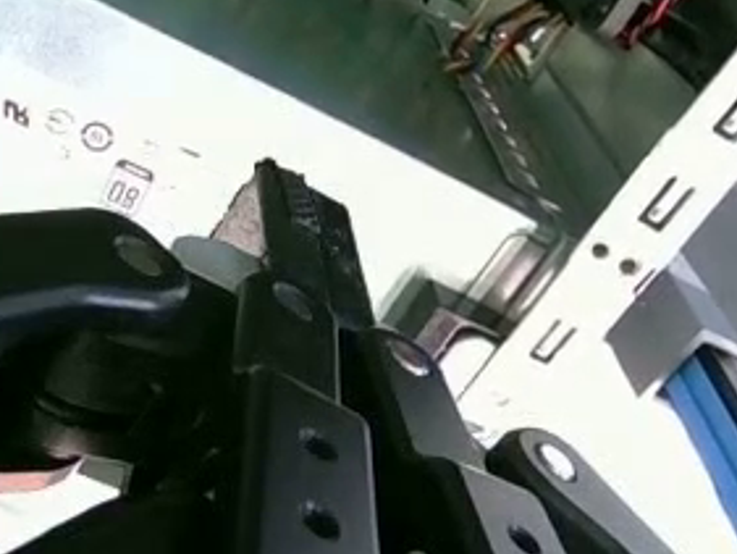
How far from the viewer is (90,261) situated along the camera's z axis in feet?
0.34

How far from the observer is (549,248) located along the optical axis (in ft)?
0.76

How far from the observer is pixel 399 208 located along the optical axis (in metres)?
0.23

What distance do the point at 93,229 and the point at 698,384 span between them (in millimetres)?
318

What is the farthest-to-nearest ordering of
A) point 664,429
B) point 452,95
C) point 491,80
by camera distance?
1. point 664,429
2. point 491,80
3. point 452,95

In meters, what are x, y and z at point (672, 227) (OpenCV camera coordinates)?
(0.060, -0.010, 0.218)

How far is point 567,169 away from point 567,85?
1.74 inches

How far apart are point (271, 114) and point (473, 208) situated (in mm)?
48

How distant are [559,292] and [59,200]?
0.354 ft

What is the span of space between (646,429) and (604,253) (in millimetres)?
269

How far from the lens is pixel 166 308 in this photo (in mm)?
107

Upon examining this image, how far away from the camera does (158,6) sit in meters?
0.21

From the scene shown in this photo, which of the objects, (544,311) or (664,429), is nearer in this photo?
(544,311)

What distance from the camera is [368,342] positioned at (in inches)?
4.86

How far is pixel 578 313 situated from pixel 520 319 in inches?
0.47

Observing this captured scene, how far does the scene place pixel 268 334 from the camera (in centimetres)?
11.1

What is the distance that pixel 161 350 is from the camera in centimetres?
11.0

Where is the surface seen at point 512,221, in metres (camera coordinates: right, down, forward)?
(0.030, -0.012, 0.230)

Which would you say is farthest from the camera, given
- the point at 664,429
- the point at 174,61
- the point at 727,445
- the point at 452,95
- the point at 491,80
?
the point at 664,429

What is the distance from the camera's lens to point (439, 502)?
0.10 meters

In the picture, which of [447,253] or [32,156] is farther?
[447,253]

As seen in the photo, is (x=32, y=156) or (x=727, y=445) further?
(x=727, y=445)

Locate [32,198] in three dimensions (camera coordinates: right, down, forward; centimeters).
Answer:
(-7.2, -1.7, 21.7)
